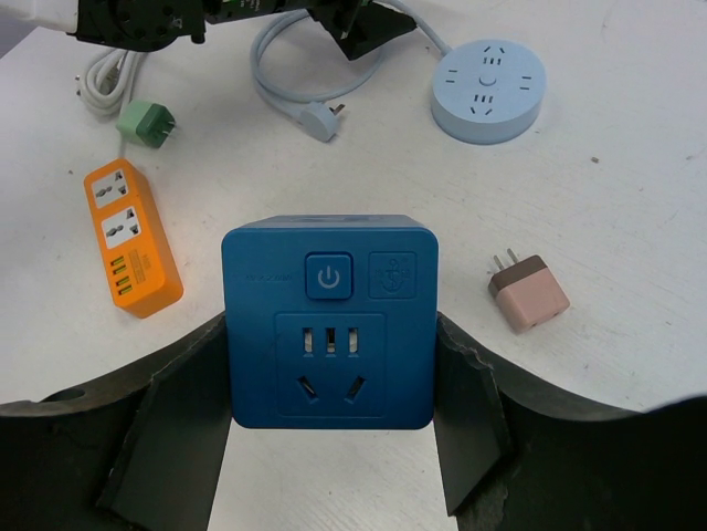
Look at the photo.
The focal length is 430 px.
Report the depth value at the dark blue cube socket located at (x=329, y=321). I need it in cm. Approximately 11.8cm.
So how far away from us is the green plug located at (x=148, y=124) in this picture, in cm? Approximately 44.5cm.
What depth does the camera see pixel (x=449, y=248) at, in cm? Approximately 36.5cm.
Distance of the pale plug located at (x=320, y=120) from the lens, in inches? Approximately 15.8in.
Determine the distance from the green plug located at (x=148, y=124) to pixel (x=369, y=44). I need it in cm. Approximately 23.9cm.
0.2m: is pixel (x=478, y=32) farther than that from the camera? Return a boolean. True
